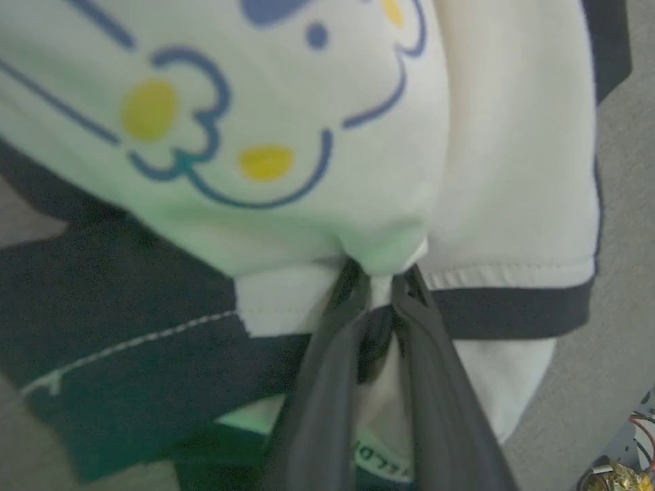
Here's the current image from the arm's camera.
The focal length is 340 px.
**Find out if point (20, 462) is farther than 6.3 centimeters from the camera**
Yep.

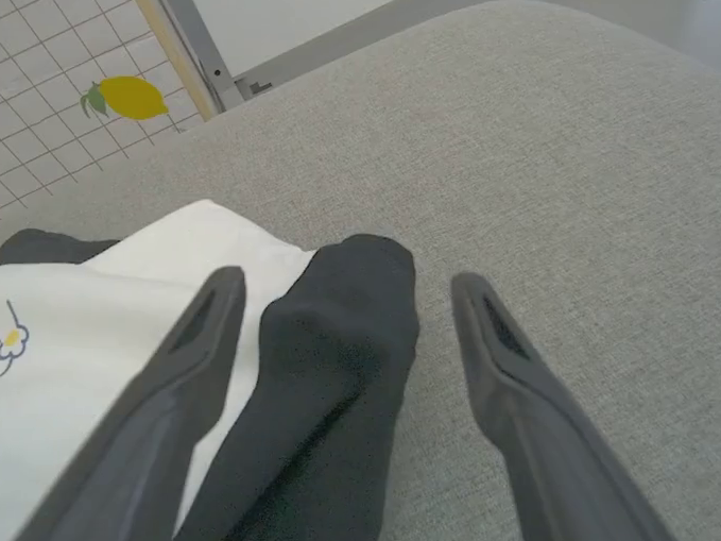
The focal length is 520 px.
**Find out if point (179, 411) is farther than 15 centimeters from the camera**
Nope.

